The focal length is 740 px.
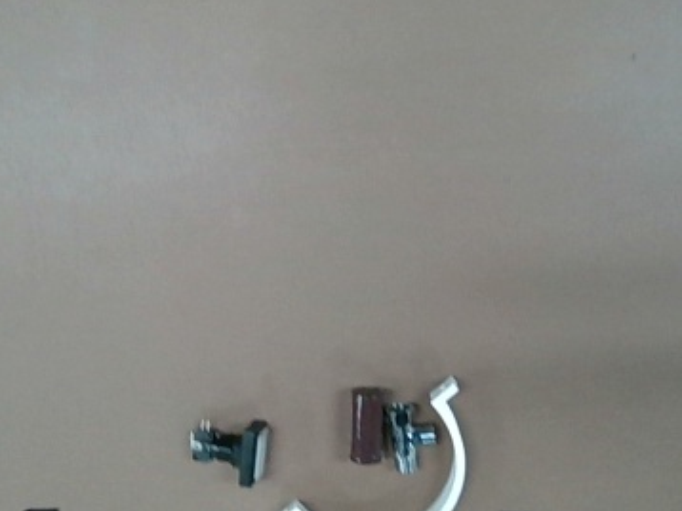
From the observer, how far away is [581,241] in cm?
62.6

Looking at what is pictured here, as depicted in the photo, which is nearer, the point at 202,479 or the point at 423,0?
the point at 423,0

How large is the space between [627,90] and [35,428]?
586 millimetres

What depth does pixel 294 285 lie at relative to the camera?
632 mm

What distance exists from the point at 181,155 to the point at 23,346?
8.63 inches

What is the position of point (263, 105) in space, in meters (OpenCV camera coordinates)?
(-0.065, -0.124, 0.618)

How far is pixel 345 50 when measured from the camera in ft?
2.01

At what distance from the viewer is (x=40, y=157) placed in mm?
624

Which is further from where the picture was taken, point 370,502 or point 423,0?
point 370,502

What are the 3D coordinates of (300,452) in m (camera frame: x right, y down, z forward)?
(-0.036, 0.174, 0.646)

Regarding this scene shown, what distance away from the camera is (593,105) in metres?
0.61

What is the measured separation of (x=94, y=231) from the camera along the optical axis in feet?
2.07

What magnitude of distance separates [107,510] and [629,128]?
560 mm

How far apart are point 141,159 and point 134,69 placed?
0.07 meters

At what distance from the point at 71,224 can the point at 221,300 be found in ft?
0.47

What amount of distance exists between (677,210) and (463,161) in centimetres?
18.4

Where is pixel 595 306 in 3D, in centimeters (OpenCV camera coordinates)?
(21.6, 4.3, 63.1)

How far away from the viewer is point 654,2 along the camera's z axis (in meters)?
0.61

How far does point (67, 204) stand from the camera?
0.63 metres

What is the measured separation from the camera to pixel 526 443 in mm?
642
